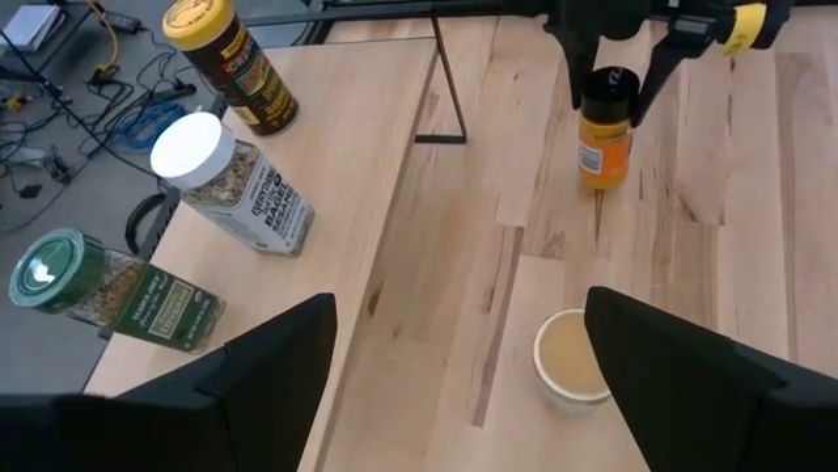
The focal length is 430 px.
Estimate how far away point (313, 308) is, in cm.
9.7
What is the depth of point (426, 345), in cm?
40.9
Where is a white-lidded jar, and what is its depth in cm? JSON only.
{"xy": [231, 184], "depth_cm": 24.3}
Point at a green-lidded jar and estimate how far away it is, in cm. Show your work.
Position in the image: (80, 279)
Edge pixels: (107, 327), (127, 255)
Size in pixels = √((127 - 107)² + (327 - 255)²) = 75 px
True size ≈ 4.1 cm
Distance = focal length · true size / size in pixels = 430 · 4.1 / 75 = 23.5 cm
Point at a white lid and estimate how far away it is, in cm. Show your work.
Position in the image: (193, 150)
Edge pixels: (165, 179), (221, 123)
Size in pixels = √((221 - 165)² + (179 - 123)²) = 79 px
True size ≈ 4.2 cm
Distance = focal length · true size / size in pixels = 430 · 4.2 / 79 = 22.9 cm
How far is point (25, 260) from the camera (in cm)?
22.2
